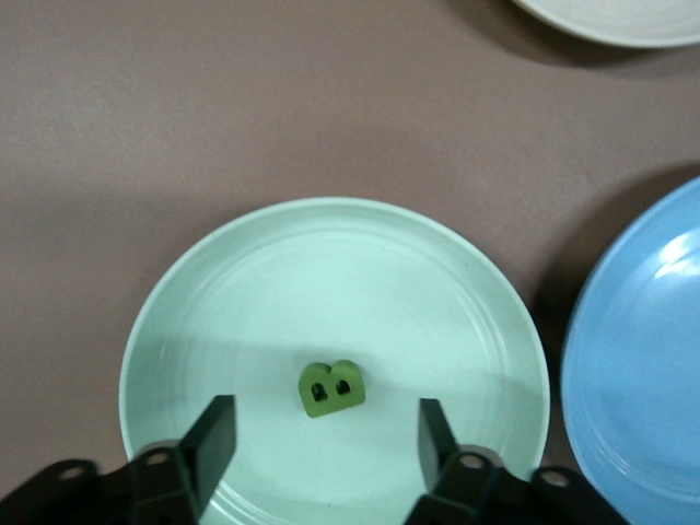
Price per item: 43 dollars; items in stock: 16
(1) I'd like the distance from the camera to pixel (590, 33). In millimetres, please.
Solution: 181 mm
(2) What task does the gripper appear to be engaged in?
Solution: Possibly picking up or placing a small object
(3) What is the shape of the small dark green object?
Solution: It is shaped like the capital letter B.
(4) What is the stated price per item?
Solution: 43 dollars
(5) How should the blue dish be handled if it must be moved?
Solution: It should be held securely by its rim and kept level to avoid dropping or scratching it.
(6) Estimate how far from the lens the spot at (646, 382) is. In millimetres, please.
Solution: 201 mm
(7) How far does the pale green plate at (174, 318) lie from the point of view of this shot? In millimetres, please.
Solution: 198 mm
